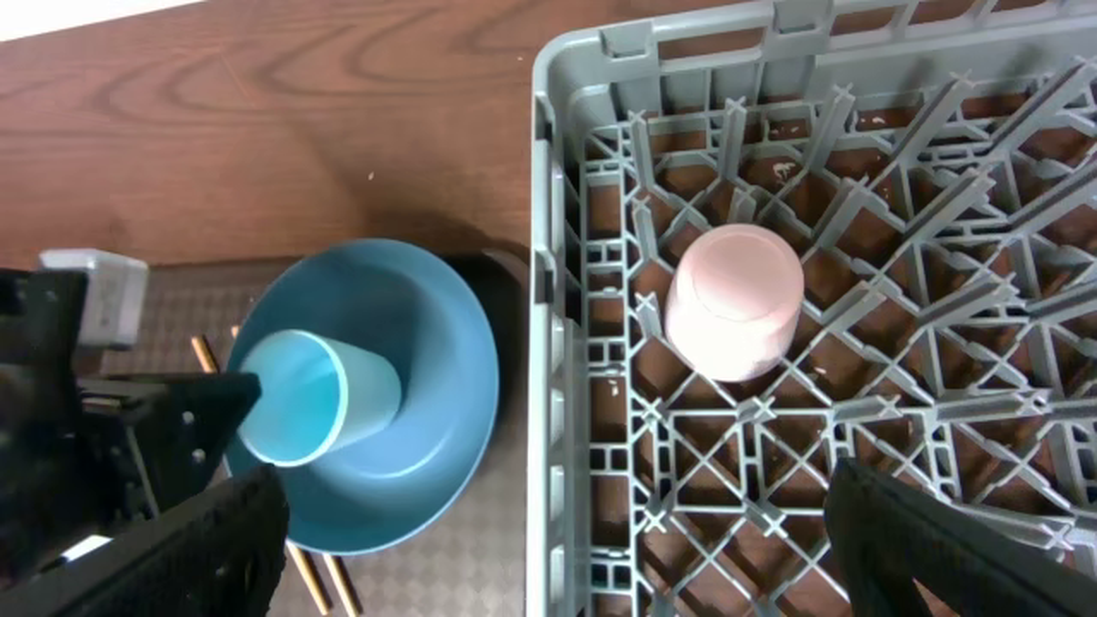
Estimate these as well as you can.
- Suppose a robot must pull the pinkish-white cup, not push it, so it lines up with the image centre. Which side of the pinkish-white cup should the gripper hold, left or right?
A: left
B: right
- A
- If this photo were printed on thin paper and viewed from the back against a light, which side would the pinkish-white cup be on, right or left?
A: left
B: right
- A
